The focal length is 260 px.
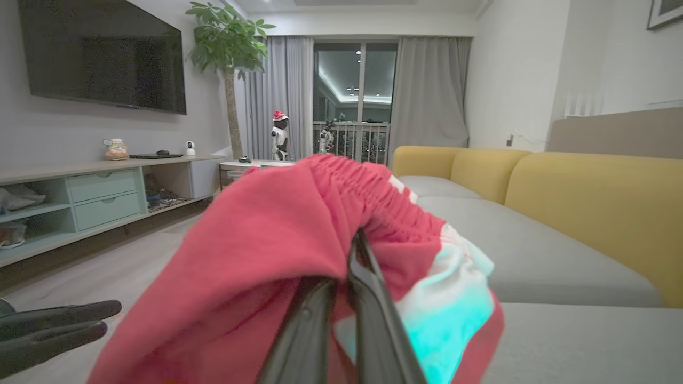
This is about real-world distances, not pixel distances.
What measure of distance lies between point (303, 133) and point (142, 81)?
211.3cm

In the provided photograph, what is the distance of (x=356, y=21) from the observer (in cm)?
364.0

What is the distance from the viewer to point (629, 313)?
20.05 inches

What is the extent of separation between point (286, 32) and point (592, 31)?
11.262 feet

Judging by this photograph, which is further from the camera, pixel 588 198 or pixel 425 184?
pixel 425 184

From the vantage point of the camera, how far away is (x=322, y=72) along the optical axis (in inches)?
159.78

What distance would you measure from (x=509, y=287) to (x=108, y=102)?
7.858ft

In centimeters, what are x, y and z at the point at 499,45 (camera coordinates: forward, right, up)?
(264.7, 161.3, 148.7)

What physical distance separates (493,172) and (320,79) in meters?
3.08

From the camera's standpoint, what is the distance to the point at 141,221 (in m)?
2.10

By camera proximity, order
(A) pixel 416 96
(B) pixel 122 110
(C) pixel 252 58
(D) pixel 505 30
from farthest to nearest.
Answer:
(A) pixel 416 96 → (C) pixel 252 58 → (D) pixel 505 30 → (B) pixel 122 110

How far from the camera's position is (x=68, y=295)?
3.657 ft

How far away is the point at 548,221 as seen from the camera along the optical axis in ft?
4.06

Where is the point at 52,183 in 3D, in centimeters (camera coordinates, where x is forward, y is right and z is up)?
(127.2, -144.5, 3.9)

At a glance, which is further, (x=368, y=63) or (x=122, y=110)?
(x=368, y=63)

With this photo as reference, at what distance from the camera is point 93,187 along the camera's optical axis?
140.1cm

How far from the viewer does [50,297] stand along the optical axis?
3.573 ft

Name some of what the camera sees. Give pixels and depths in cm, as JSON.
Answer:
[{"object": "low TV cabinet", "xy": [95, 197], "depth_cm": 142.0}]
